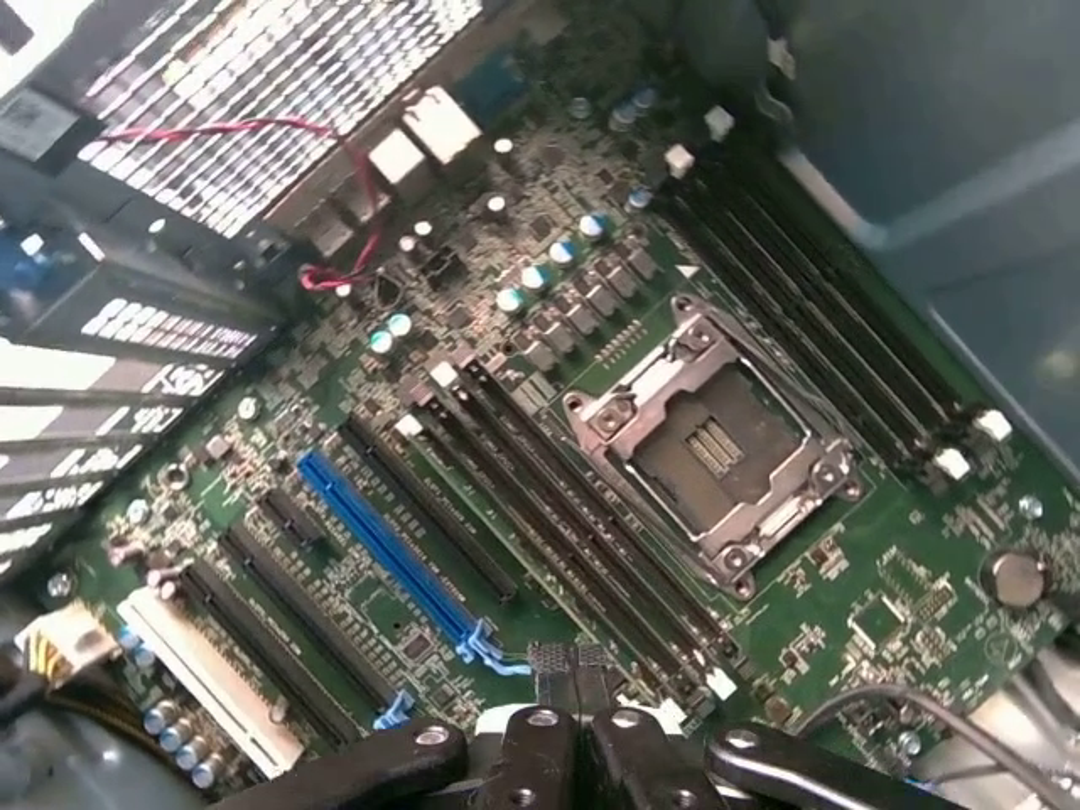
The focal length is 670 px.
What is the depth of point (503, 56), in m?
0.247
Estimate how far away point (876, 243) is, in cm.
24.6
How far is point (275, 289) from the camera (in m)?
0.254
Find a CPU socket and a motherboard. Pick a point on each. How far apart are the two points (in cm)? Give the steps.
CPU socket: pixel (729, 451), depth ≈ 25.3 cm
Motherboard: pixel (625, 429), depth ≈ 24.5 cm
Gap across the image ≈ 4.2 cm
Depth gap = 25.3 − 24.5 = 0.8 cm
Straight-line distance = √(gap across the image² + depth gap²) = √(4.2² + 0.8²) = 4.3 cm
